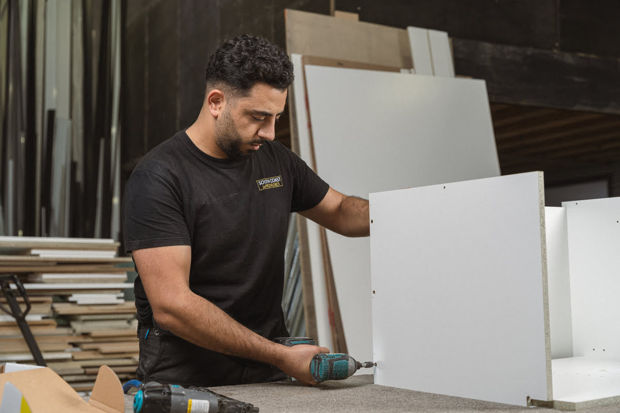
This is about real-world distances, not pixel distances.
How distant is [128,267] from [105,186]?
889mm

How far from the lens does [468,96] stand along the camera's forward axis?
358cm

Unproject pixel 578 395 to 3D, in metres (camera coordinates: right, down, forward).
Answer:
(0.57, 0.40, 1.31)

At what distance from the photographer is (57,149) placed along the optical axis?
453 cm

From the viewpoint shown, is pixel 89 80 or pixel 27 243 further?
pixel 89 80

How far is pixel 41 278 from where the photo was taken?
3.46 m

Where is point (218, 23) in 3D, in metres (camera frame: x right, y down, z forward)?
(-0.81, -1.62, 5.40)

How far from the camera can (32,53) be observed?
451 centimetres

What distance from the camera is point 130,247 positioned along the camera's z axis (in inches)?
61.1

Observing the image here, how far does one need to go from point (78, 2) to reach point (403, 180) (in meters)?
3.11

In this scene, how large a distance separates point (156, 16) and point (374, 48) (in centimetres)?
353

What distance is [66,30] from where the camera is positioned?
15.3 feet

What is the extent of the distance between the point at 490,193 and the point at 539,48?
3972 millimetres

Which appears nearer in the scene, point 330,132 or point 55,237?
point 330,132

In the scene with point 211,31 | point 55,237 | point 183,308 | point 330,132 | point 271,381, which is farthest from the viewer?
point 211,31

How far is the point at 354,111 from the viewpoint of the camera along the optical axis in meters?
3.21

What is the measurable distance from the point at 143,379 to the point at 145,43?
220 inches

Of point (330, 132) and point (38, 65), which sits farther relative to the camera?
point (38, 65)

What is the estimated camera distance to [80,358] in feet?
11.6

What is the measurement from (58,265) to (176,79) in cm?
283

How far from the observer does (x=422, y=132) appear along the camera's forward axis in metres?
3.37

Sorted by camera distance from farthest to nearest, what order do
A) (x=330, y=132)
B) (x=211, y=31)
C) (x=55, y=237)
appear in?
(x=211, y=31), (x=55, y=237), (x=330, y=132)

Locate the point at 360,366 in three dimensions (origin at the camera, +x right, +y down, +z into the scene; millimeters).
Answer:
(133, 419, 1599)
